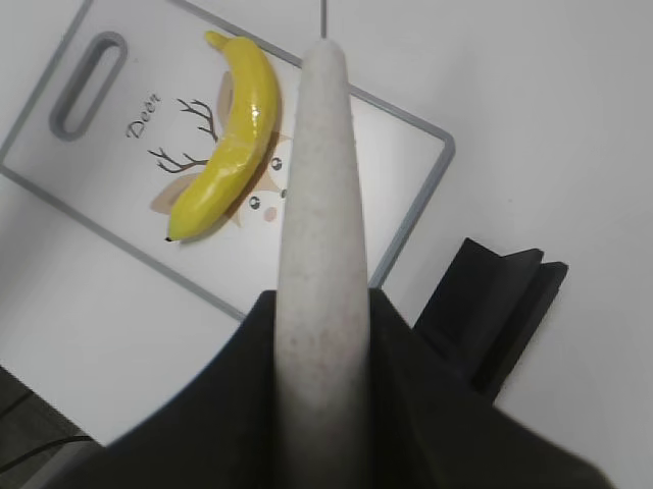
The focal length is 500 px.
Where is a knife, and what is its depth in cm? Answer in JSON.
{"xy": [321, 153], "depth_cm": 11.7}
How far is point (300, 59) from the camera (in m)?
0.426
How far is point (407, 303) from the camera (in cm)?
40.3
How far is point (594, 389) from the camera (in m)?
0.375
